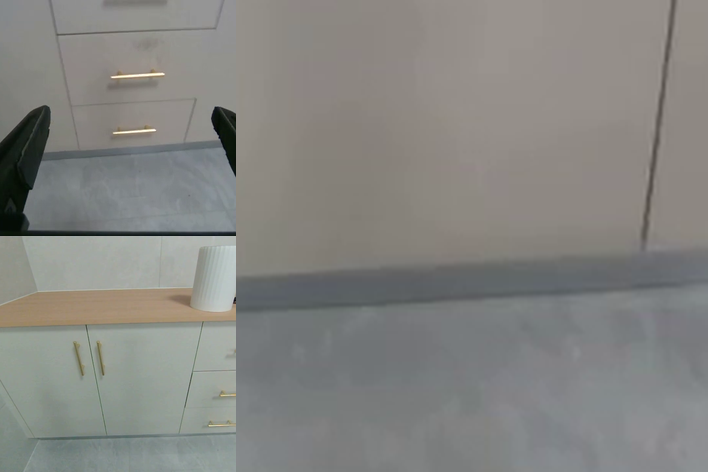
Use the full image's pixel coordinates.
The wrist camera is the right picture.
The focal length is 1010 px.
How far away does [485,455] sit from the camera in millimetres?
811

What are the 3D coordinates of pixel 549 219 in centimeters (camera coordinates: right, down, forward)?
(6.2, -1.4, 79.9)

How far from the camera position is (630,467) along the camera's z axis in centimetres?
80.4

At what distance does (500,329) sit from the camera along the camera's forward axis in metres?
0.875

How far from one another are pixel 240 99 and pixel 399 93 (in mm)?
107

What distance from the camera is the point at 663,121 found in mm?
724

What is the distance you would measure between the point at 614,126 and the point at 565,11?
0.385 ft

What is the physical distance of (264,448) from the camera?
0.811 metres

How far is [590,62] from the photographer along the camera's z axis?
67.0 centimetres

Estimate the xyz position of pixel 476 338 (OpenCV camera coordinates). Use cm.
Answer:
(0.4, 8.6, 86.8)

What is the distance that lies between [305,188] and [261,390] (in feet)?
0.626

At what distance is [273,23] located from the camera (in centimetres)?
61.8

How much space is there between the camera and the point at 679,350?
0.860 meters
